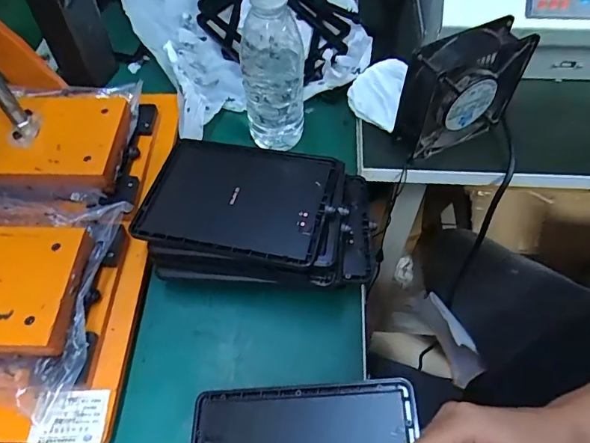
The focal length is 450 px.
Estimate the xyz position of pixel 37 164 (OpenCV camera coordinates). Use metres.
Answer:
(-0.242, -0.054, 0.420)

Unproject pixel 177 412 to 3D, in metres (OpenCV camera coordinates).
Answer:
(-0.096, 0.156, 0.365)

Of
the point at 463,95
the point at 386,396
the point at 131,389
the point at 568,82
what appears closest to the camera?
the point at 386,396

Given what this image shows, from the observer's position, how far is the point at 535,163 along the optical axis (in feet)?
2.159

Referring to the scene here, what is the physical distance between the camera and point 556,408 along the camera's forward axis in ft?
0.989

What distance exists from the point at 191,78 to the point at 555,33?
40.3 centimetres

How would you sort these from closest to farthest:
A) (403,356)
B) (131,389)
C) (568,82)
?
(131,389), (568,82), (403,356)

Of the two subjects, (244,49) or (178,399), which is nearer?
(178,399)

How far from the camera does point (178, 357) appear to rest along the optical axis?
382 mm

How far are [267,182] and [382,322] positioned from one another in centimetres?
72.4

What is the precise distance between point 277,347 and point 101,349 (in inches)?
5.75

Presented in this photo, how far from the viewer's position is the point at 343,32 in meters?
0.556

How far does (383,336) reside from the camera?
1060 millimetres

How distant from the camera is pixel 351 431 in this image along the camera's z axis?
0.312 metres

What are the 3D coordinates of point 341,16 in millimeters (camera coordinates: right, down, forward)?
(58, -257, 559)

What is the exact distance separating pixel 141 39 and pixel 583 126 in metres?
0.590

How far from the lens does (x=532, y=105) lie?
57.8cm

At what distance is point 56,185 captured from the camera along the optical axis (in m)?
0.420

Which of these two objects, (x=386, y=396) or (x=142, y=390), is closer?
(x=386, y=396)

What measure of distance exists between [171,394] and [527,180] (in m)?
0.410

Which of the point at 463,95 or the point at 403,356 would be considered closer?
the point at 463,95

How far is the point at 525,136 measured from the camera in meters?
0.625

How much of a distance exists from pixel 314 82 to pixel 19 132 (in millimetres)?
319
